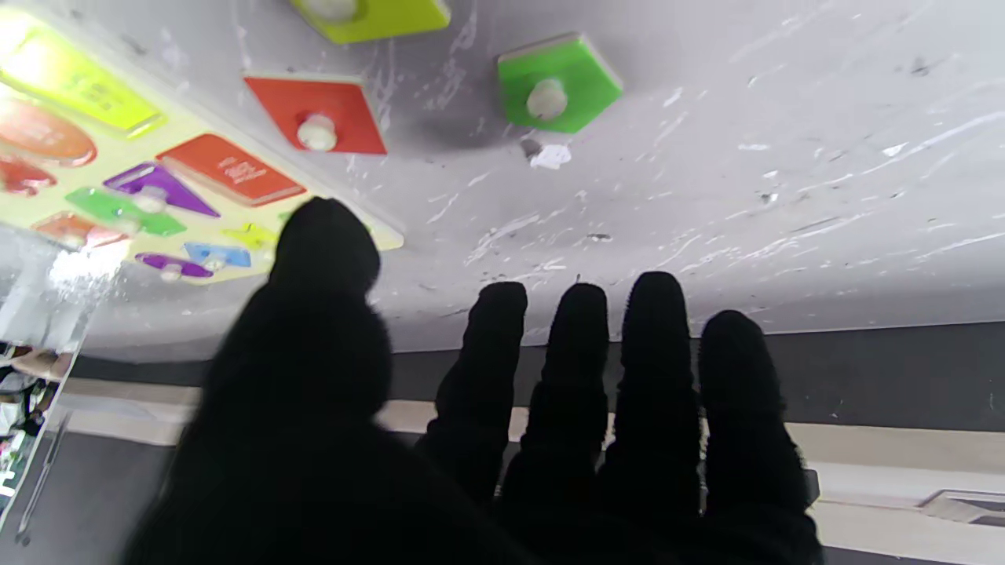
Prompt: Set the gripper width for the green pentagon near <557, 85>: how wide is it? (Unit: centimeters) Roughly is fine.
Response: About 4 cm

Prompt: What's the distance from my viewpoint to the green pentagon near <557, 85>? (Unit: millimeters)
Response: About 143 mm

